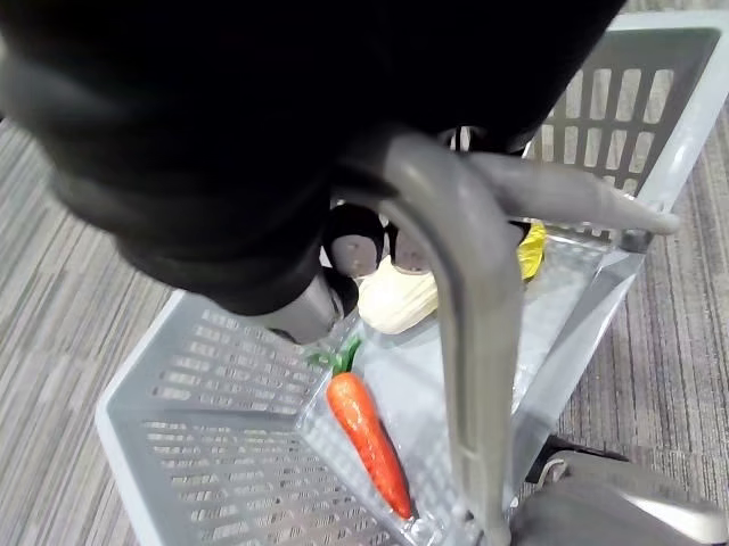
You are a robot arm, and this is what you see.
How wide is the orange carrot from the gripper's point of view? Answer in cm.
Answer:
3.5 centimetres
